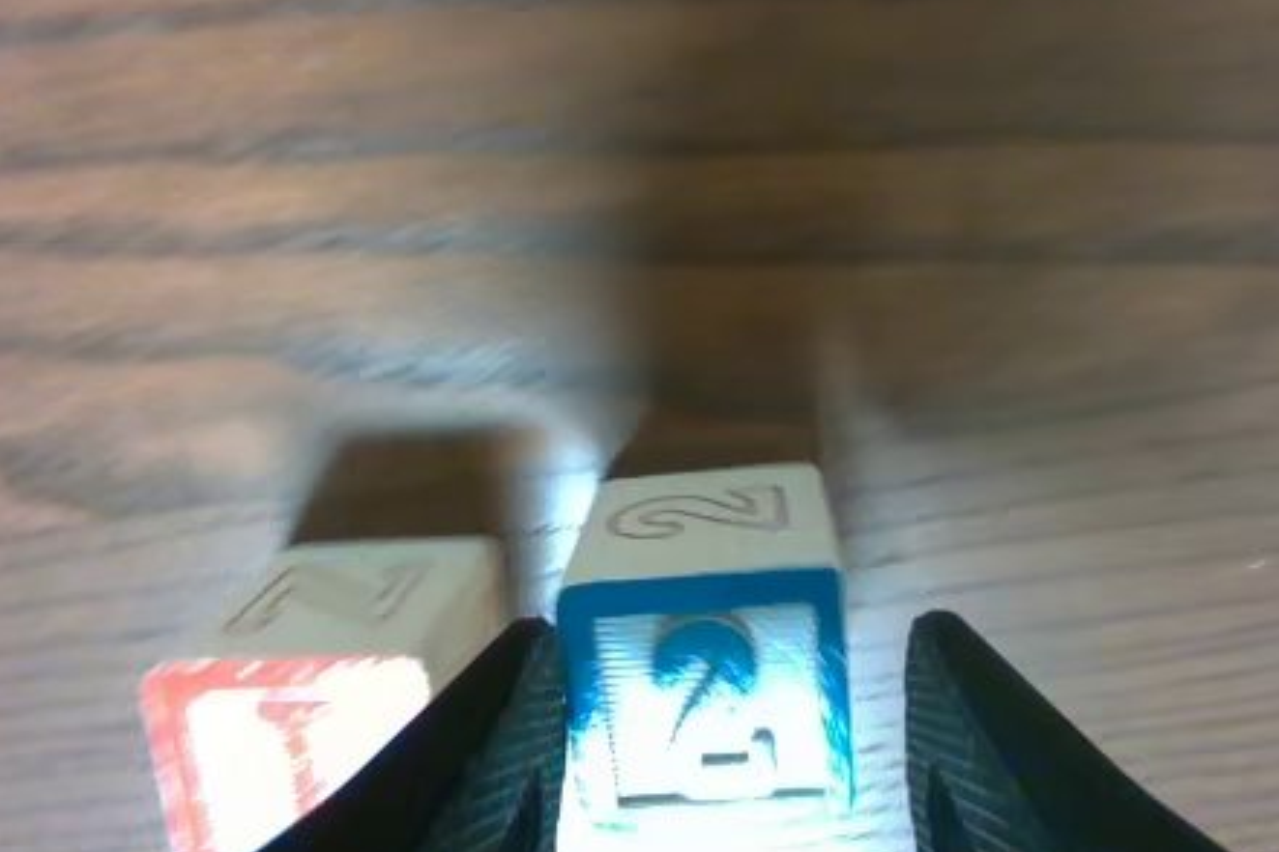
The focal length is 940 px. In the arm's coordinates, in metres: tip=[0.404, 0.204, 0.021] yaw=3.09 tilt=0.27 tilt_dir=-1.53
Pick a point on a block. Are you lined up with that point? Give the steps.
Block: at (297, 685)
Going straight down, the gripper lands at: (720, 689)
Gap right in the image ≈ -0.045 m
Gap up in the image ≈ -0.002 m
Image right, in the arm's axes = (cos(yaw), sin(yaw)) = (cos(3.09), sin(3.09)) = (-0.999, 0.052)
Image up, in the arm's axes = (-sin(yaw), cos(yaw)) = (-0.052, -0.999)
Move = gap right × image right + gap up × image up = -0.045 × (-0.999, 0.052) + (-0.002) × (-0.052, -0.999) = (0.045, 0.000) m
New position = tip + move = (0.404, 0.204) + (0.045, 0.000) = (0.449, 0.204) m
Length of the move = √(0.045² + 0.000²) = 0.045 m
Lined up (within 0.02 m)? 0.045 ≥ 0.02, so no
